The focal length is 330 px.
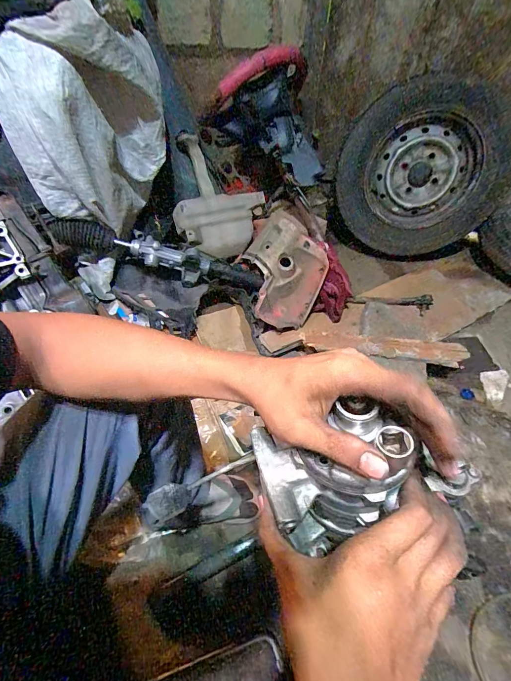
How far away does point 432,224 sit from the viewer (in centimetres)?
125.7

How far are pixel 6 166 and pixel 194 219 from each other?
0.474 meters

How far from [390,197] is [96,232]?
101.5 cm

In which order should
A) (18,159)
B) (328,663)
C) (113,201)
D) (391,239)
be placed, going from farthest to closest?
(391,239) → (113,201) → (18,159) → (328,663)

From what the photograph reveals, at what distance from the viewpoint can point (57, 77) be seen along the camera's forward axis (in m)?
0.603

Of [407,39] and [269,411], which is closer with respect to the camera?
[269,411]

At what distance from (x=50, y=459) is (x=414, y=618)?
0.368m

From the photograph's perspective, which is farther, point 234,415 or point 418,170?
point 418,170

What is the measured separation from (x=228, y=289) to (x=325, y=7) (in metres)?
0.805

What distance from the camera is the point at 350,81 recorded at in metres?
1.085

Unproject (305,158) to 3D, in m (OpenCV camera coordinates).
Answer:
(0.148, -0.578, 1.071)

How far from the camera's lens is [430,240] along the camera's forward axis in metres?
1.280

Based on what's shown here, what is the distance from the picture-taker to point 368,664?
195 millimetres

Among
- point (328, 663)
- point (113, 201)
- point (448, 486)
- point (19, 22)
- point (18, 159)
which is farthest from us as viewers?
point (113, 201)

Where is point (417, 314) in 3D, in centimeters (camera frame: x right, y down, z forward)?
(50.1, -8.1, 109.5)

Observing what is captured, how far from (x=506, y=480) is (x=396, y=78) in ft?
3.903

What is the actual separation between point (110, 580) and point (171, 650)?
0.166 metres

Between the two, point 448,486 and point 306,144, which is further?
point 306,144

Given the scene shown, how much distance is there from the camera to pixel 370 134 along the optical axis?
116.4 centimetres

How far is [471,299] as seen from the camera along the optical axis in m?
1.176

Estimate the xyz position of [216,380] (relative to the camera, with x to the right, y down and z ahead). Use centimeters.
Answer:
(-3.7, 3.5, 28.4)

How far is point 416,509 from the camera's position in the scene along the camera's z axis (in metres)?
0.226

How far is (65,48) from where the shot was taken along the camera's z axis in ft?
1.941
